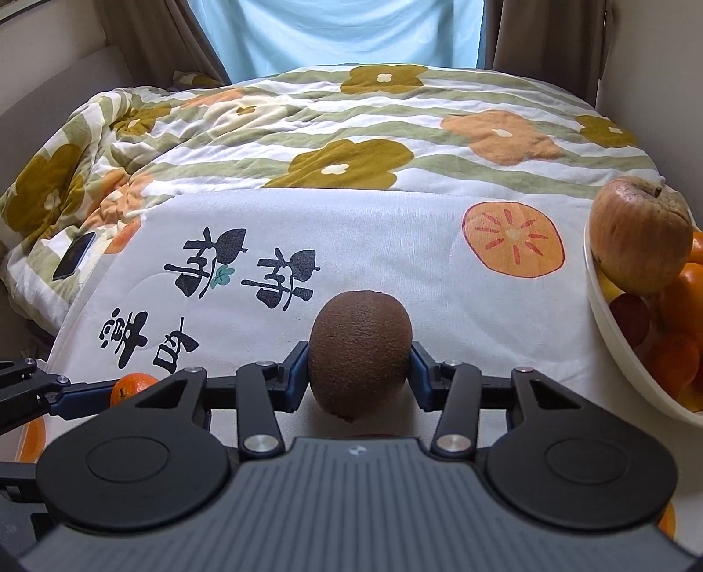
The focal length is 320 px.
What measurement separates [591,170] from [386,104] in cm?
54.5

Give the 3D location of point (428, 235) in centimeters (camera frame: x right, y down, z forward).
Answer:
(5.2, -2.5, 23.0)

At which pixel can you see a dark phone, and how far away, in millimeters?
(74, 256), 535 millimeters

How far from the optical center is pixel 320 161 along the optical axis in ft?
2.07

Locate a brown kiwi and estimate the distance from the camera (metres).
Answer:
(358, 352), 0.119 metres

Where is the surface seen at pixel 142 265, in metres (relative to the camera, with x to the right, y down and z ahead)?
(-0.181, -0.004, 0.236)

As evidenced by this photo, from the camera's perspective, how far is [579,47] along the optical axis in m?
0.85

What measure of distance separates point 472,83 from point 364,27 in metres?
0.62

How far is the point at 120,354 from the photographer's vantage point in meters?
0.18

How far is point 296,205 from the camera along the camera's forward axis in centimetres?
26.5

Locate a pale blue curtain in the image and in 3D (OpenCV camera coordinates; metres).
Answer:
(338, 30), at (-0.072, -1.025, 1.128)

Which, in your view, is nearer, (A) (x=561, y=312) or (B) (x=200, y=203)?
(A) (x=561, y=312)

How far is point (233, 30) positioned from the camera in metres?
1.12

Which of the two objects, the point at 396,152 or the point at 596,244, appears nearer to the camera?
the point at 596,244

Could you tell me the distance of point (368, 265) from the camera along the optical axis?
216 mm

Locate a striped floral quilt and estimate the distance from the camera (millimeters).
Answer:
(352, 132), 693 millimeters

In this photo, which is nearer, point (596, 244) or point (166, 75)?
point (596, 244)

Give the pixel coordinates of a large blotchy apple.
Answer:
(639, 235)

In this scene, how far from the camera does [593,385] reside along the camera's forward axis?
0.470ft

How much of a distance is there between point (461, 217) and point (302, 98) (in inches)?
33.33

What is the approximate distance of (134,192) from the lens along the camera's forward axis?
26.78 inches

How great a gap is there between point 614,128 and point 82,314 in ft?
3.95

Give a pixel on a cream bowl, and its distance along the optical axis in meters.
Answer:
(610,323), 0.131 meters
